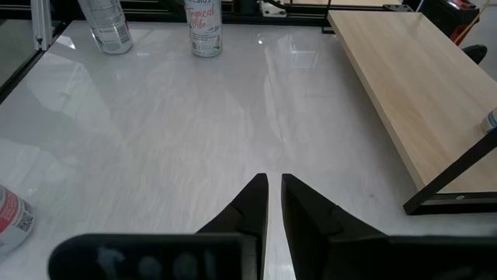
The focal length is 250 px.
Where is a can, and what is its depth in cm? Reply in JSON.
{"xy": [119, 43], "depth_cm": 42.7}
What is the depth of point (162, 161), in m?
0.303
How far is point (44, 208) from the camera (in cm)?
25.8
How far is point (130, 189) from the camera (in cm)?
27.7
